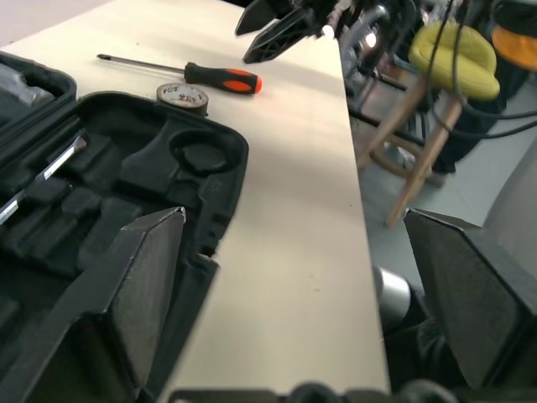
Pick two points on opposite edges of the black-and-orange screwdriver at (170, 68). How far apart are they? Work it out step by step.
Actual size ≈ 17.4 cm
Edges: (99, 54), (261, 86)
Size in pixels = √((261 − 99)² + (86 − 54)²) = 165 px
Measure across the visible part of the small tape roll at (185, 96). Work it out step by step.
Actual size ≈ 5.0 cm
Edges: (158, 87), (207, 104)
Size in pixels = √((207 − 158)² + (104 − 87)²) = 52 px
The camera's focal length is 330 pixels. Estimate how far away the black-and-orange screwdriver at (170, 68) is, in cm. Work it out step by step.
Depth = focal length × actual size / size in pixels = 330 × 17.4 / 165 = 34.8 cm
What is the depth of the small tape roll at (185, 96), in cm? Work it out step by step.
Depth = focal length × actual size / size in pixels = 330 × 5.0 / 52 = 31.7 cm
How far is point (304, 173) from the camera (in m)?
0.304
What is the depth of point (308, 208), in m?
0.272
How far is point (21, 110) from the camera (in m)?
0.234
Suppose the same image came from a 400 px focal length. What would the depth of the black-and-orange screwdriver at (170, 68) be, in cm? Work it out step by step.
Depth = focal length × actual size / size in pixels = 400 × 17.4 / 165 = 42.2 cm
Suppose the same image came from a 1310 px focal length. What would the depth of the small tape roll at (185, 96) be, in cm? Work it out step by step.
Depth = focal length × actual size / size in pixels = 1310 × 5.0 / 52 = 126.0 cm
